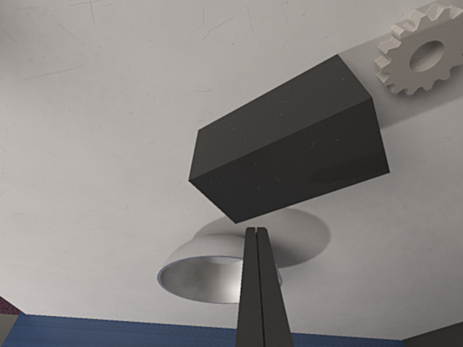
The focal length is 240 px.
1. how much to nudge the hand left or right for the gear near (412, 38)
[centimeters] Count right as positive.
+7.2
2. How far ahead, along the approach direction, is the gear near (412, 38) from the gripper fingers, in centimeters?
6.1
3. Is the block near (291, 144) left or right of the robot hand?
right
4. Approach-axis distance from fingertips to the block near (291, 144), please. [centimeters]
2.4
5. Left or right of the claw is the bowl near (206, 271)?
left
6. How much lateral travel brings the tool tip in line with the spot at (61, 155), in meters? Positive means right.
-0.142
